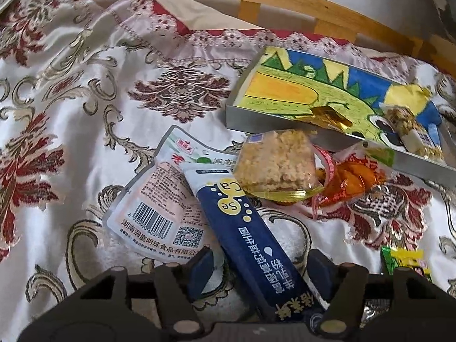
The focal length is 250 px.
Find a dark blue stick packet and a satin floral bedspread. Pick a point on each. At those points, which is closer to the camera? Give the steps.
Dark blue stick packet: pixel (281, 295), depth ≈ 12.9 cm
Satin floral bedspread: pixel (88, 86), depth ≈ 22.7 cm
Depths: 12.9 < 22.7
Closer: dark blue stick packet
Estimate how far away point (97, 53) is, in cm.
28.8
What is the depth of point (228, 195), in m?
0.179
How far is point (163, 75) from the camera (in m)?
0.373
